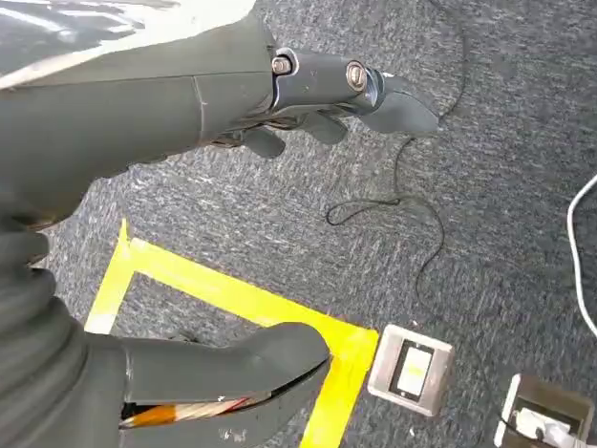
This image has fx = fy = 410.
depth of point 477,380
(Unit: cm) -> About 65.4 centimeters.
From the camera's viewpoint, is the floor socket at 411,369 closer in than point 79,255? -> Yes.
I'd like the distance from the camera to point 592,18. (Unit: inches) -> About 27.1 inches.
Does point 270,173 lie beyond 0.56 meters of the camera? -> Yes.
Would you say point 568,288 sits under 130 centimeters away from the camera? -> Yes.
